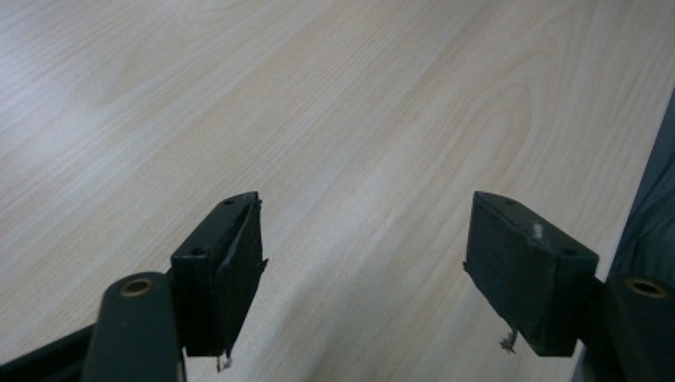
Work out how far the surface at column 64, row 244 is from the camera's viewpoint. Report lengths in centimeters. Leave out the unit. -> 14.3
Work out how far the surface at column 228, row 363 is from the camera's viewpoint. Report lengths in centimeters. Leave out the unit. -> 11.6
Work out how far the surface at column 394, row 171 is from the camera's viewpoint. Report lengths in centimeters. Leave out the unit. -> 15.6
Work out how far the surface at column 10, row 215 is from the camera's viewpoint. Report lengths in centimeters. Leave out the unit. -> 15.1
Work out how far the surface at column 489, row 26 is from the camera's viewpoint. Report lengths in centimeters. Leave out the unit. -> 20.4
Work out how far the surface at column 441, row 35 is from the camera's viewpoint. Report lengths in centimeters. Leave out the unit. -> 20.1
